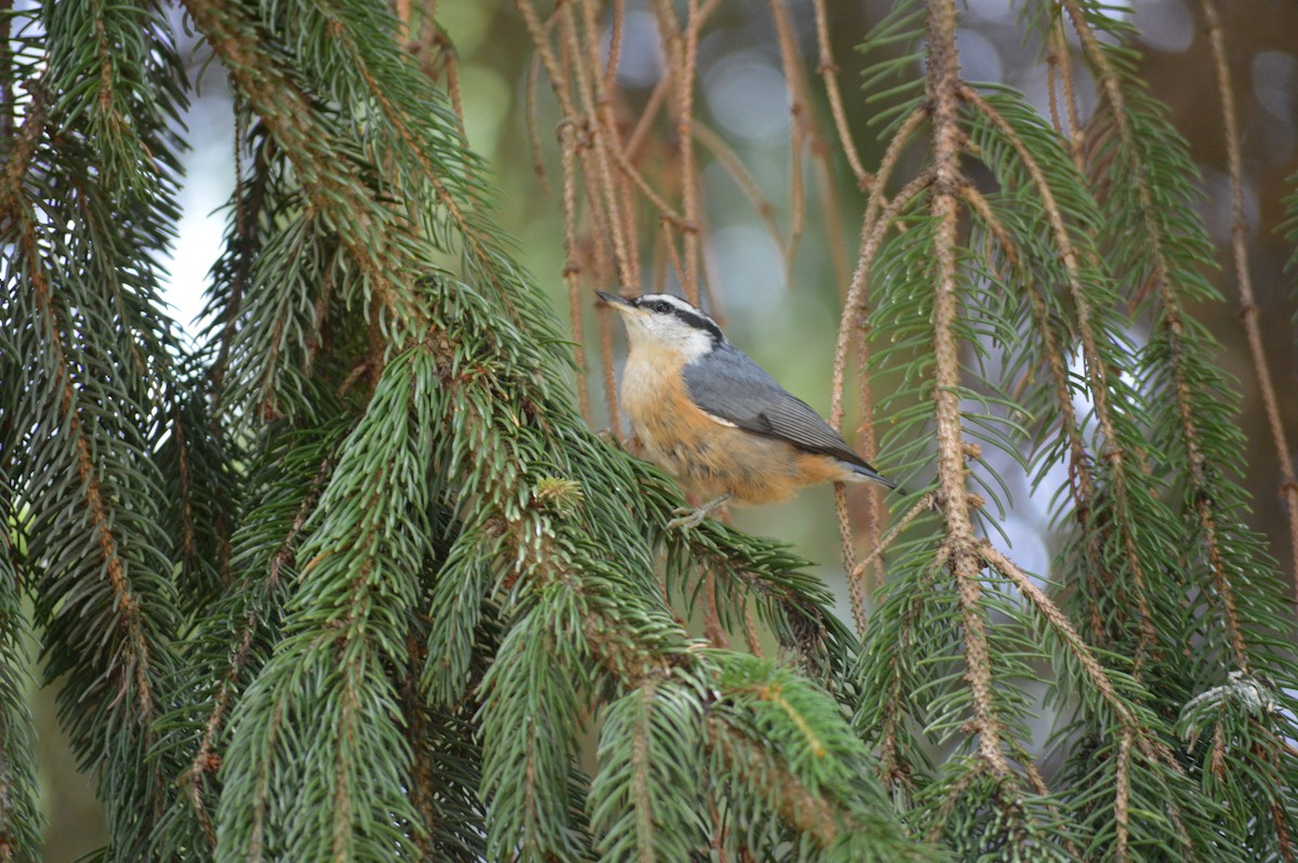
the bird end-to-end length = 11.0 cm
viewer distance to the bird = 50.4 cm
